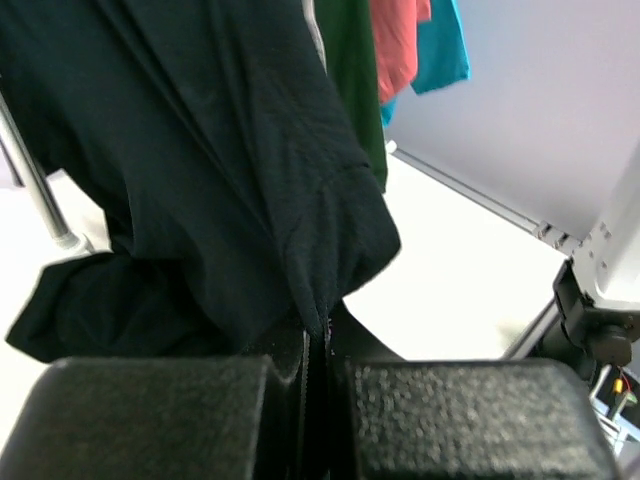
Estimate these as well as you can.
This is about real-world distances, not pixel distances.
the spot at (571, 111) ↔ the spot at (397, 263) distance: 36.4cm.
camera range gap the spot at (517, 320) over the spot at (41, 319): 6.6cm.
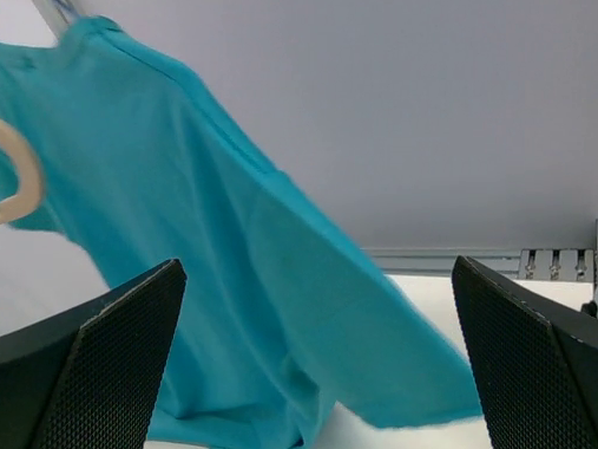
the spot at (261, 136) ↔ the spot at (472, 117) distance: 34.3cm.
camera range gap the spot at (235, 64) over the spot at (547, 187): 11.4cm.
